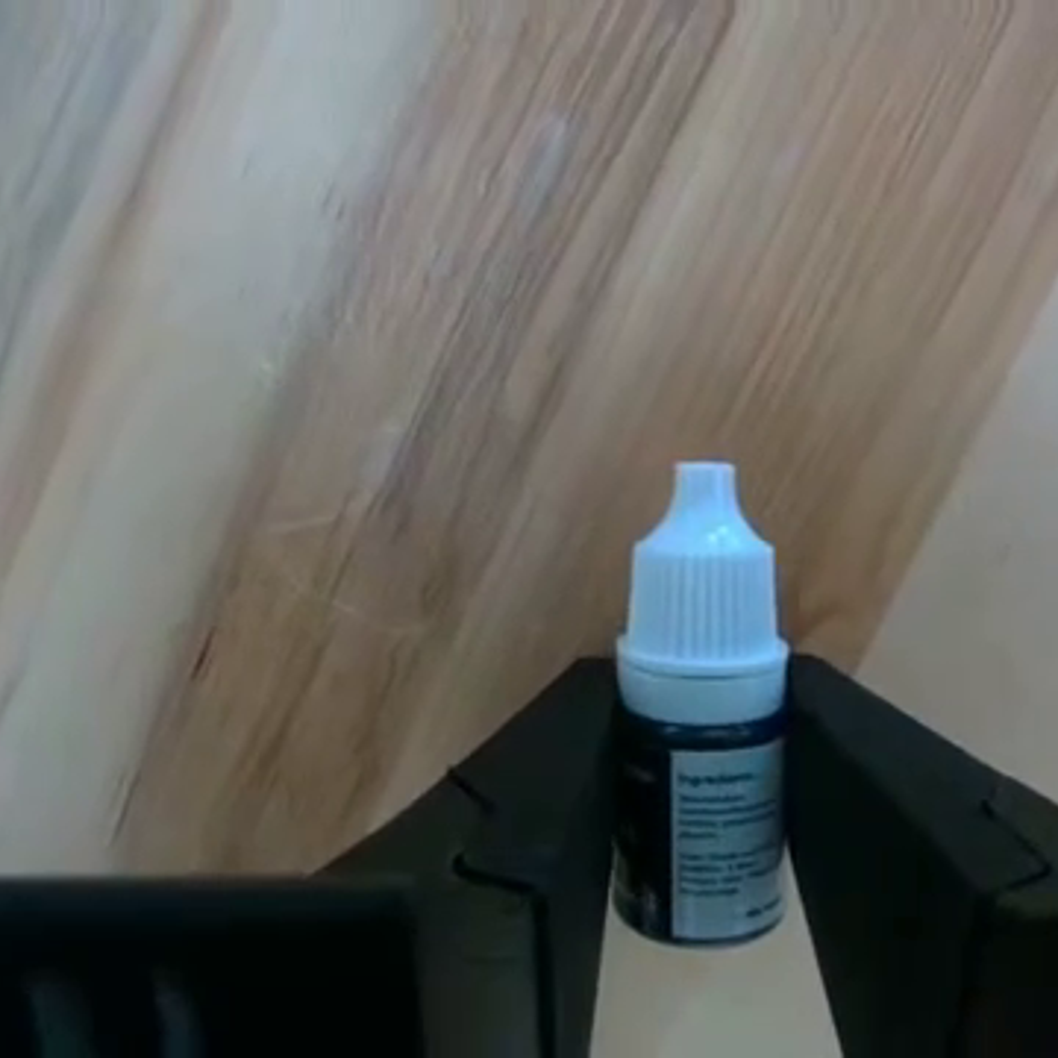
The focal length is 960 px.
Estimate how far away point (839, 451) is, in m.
0.108
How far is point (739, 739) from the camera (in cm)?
9.0
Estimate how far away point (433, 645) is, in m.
0.109
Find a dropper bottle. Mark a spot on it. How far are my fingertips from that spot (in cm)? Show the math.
Where the fingertips would meet: at (705, 705), depth ≈ 11.0 cm
Dropper bottle: at (700, 645), depth ≈ 9.0 cm
Ahead = object depth − fingertip depth = 9.0 − 11.0 = -2.0 cm
Right of the fingertips ≈ -0.2 cm
Down from the fingertips ≈ -0.9 cm
Distance = √(ahead² + right² + down²) = √((-2.0)² + (-0.2)² + (-0.9)²) = 2.2 cm
